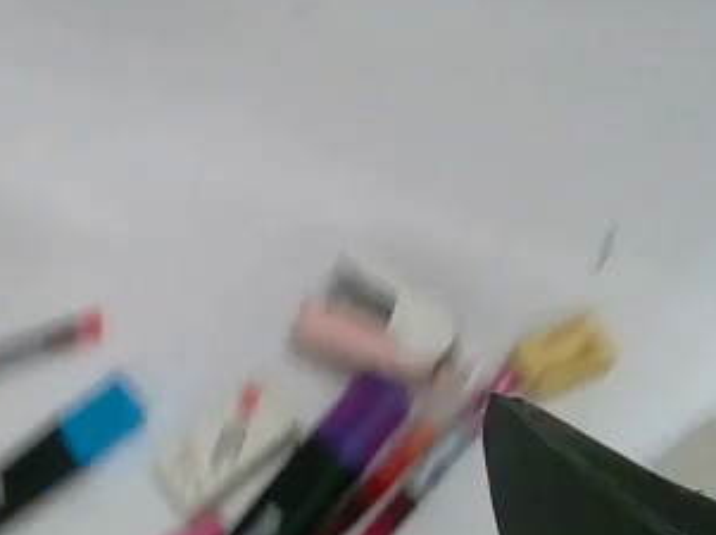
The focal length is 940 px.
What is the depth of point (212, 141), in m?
0.464
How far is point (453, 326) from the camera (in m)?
0.357
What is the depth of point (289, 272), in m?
0.418
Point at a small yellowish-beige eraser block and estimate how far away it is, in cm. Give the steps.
Position in the image: (562, 355)
Opposite edges: (520, 376), (607, 337)
Size in the image = √((607 − 520)² + (376 − 337)²) = 95 px
Physical size ≈ 3.5 cm
Distance = focal length × physical size / size in the image = 940 × 3.5 / 95 = 34.6 cm
